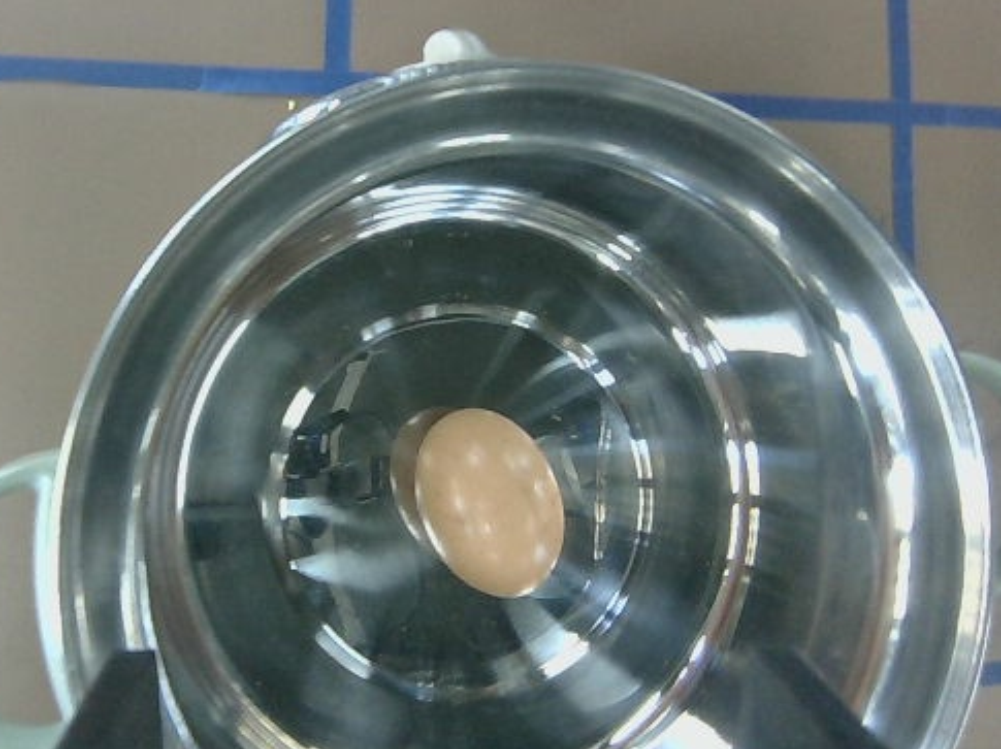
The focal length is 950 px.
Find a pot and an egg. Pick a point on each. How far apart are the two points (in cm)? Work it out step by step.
Pot: pixel (583, 252), depth ≈ 30.7 cm
Egg: pixel (486, 487), depth ≈ 28.6 cm
Offset in the image plane ≈ 8.0 cm
Depth offset = 30.7 − 28.6 = 2.1 cm
Total distance = √(offset in the image plane² + depth offset²) = √(8.0² + 2.1²) = 8.3 cm
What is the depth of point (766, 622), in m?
0.299
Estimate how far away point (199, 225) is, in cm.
22.6
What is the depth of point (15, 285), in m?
0.343
